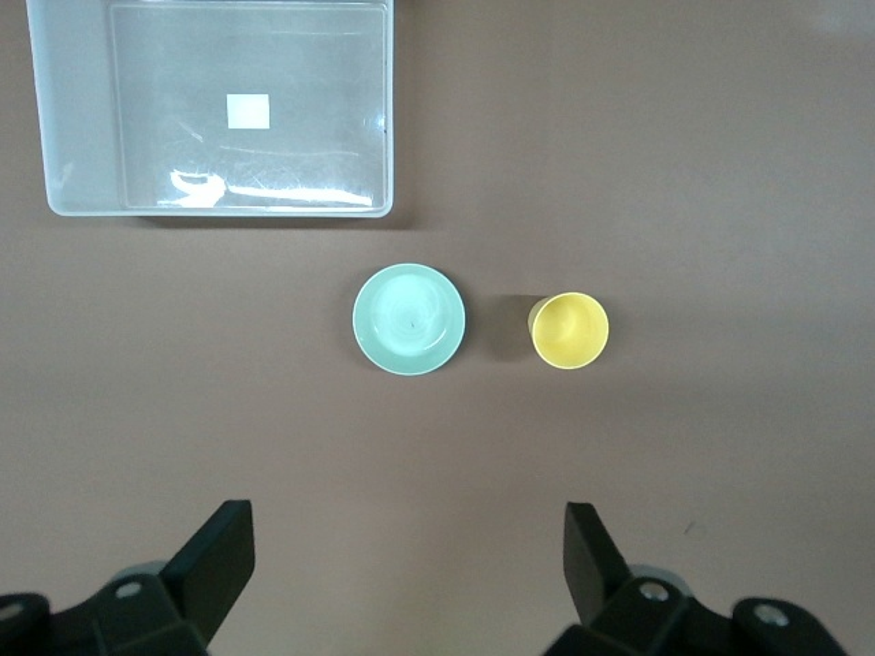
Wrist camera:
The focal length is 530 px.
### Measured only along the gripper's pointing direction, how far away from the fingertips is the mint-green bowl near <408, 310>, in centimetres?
Along the gripper's pointing direction, the mint-green bowl near <408, 310> lies ahead of the fingertips by 44.3 cm.

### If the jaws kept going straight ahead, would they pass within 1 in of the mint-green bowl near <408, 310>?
No

